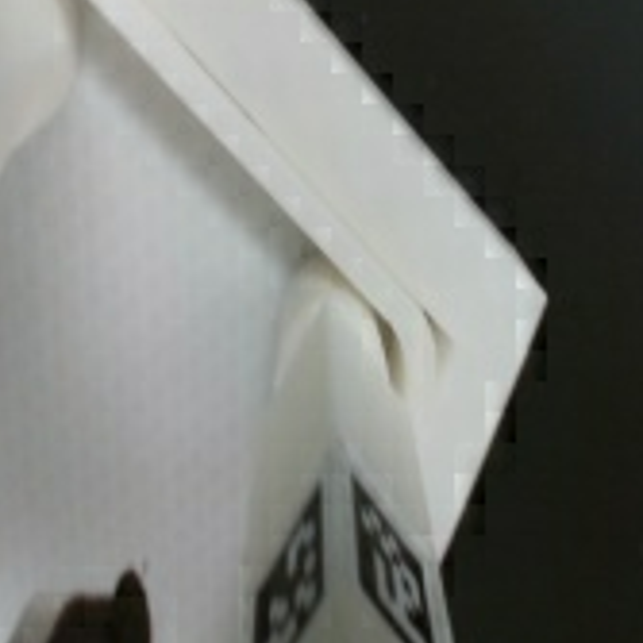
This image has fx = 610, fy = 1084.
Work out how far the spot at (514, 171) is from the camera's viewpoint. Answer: Looks like 194 millimetres.
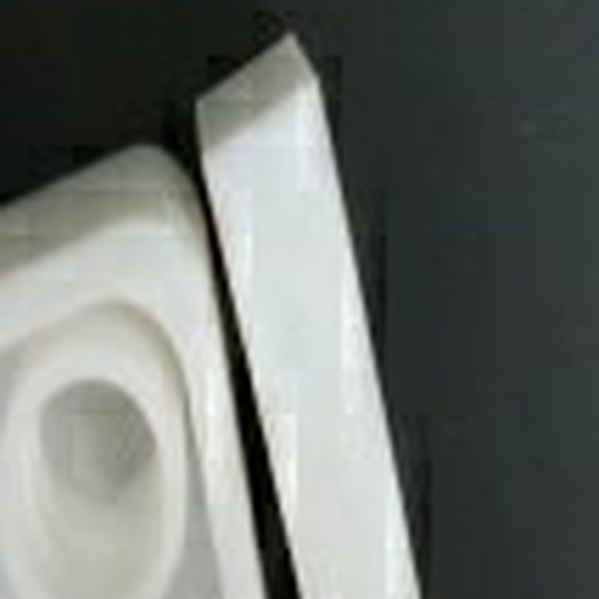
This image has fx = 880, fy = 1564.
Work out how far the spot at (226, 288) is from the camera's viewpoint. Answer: Looks like 162 millimetres.
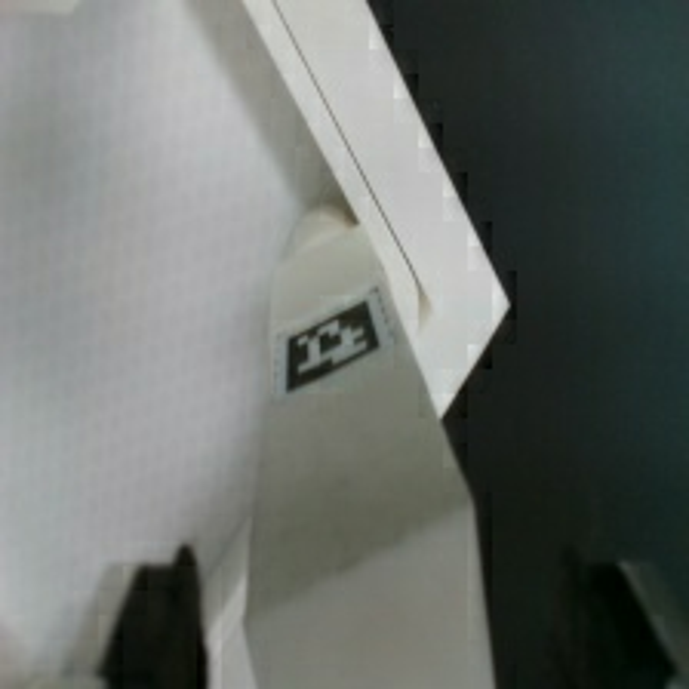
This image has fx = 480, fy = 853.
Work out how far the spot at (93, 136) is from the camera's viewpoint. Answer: Looks like 173 millimetres.
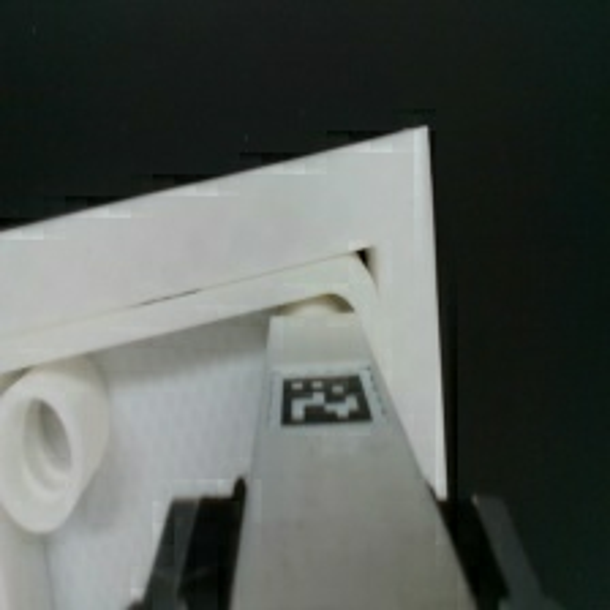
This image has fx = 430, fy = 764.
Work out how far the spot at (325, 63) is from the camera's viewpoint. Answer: Looks like 173 millimetres.
